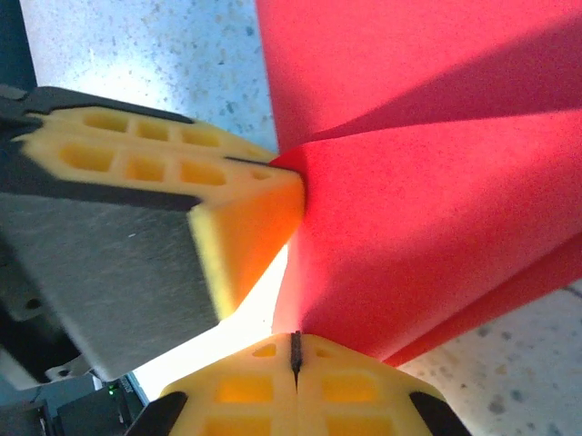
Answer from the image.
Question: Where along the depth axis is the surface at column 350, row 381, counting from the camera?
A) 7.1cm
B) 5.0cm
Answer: A

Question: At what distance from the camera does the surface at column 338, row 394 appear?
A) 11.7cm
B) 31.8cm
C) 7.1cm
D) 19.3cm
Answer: C

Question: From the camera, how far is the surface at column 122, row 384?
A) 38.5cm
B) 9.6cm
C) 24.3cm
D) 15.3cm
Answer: A

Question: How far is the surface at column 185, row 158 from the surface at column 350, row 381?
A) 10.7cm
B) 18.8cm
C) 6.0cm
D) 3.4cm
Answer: C

